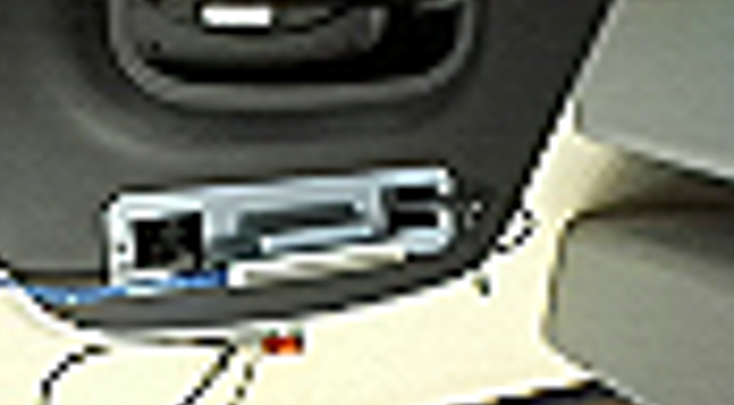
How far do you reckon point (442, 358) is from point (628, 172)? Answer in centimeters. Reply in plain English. The direct distance between point (442, 358) and point (628, 172) works out to 37.1 centimetres.
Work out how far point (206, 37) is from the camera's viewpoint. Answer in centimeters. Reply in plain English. The distance from the camera to point (206, 37) is 45.1 centimetres.
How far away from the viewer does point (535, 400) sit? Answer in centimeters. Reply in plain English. The image puts point (535, 400) at a depth of 115.6 centimetres.
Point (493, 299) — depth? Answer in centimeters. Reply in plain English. Seen from the camera, point (493, 299) lies at a depth of 107.3 centimetres.
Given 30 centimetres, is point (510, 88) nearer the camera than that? no
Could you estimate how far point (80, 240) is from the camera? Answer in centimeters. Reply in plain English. Seen from the camera, point (80, 240) lies at a depth of 39.8 centimetres.
